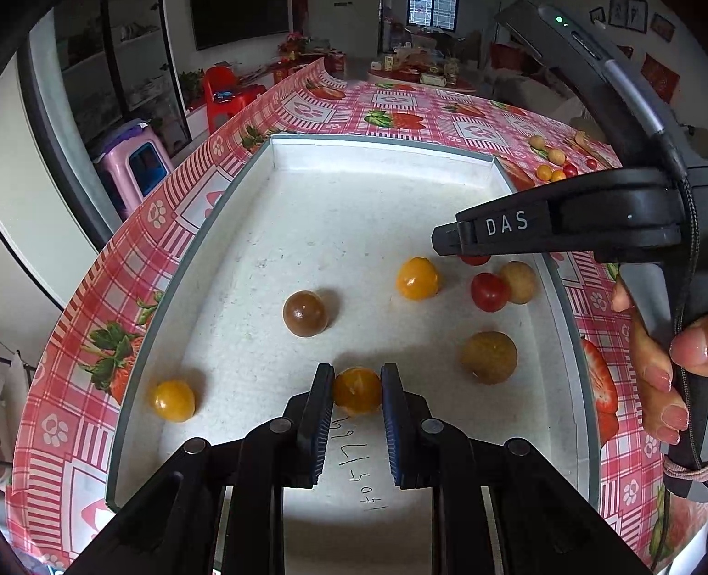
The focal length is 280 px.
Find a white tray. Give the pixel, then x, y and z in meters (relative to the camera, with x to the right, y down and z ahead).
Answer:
(383, 201), at (0.023, -0.067, 0.214)

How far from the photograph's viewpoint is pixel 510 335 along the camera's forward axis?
0.472ft

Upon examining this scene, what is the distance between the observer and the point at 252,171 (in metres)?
0.202

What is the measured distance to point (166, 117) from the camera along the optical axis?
1271mm

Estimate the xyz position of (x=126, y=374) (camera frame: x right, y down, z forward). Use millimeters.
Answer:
(-129, 47, 116)

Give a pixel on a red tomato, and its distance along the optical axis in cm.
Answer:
[489,292], 14.2 cm

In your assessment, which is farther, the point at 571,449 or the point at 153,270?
the point at 153,270

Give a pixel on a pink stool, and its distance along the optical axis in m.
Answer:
(135, 162), 0.871 m

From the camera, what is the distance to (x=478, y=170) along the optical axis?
0.224 m

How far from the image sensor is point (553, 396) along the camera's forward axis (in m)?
0.113

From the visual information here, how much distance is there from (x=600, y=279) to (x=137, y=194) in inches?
56.20

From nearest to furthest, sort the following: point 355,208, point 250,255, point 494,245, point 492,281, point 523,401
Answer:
1. point 494,245
2. point 523,401
3. point 492,281
4. point 250,255
5. point 355,208

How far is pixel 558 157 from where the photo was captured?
11.43 inches

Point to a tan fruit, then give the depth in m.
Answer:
(519, 281), 0.144 m

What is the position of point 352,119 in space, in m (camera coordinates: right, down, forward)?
(-0.002, -0.232, 0.342)

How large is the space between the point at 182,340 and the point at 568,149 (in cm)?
60.8

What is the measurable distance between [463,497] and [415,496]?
6.5 centimetres

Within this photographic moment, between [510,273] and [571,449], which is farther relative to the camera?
[510,273]

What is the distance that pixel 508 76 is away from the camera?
1.998 meters

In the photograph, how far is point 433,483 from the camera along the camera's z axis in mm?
59

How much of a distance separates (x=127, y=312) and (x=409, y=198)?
0.715 feet

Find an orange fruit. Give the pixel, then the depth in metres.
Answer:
[356, 390], 0.106 metres
